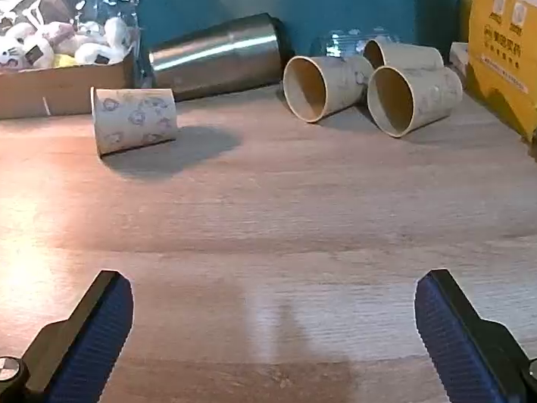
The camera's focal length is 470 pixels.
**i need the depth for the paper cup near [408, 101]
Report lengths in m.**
0.473 m

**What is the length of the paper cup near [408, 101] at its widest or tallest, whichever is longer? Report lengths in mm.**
100 mm

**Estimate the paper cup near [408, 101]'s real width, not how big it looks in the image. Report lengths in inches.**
2.3 in

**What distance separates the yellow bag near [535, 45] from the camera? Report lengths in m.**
0.397 m

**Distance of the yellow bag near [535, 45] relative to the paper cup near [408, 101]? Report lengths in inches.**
5.7 in

